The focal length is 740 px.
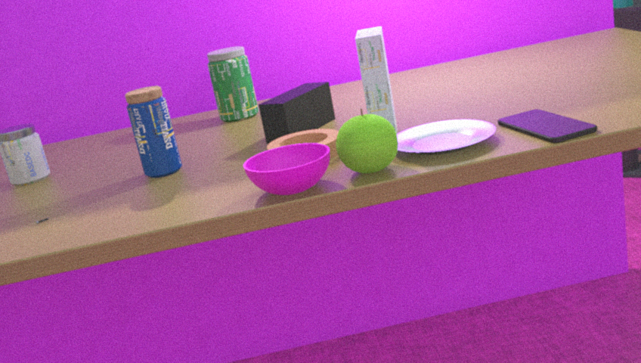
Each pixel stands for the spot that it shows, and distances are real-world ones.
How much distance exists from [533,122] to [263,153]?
15.31 inches

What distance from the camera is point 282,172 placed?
93.3cm

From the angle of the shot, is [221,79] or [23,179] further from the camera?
[221,79]

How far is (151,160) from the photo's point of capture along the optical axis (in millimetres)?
1161

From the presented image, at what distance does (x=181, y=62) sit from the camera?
1.619 metres

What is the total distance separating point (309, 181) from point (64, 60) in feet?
2.851

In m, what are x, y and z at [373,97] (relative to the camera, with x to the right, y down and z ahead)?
(0.078, -0.125, 1.102)

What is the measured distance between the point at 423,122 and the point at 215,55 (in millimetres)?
458

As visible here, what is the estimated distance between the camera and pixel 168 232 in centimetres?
94.3

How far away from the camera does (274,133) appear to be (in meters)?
1.239

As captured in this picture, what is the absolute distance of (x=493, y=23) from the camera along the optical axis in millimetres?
1679

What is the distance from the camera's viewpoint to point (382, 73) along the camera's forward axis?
3.575ft

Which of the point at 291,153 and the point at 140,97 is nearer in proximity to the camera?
the point at 291,153

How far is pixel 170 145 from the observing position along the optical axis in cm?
116.7

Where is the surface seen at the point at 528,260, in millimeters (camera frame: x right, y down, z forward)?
(525, 199, 1865)

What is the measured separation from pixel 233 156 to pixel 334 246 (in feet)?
2.065
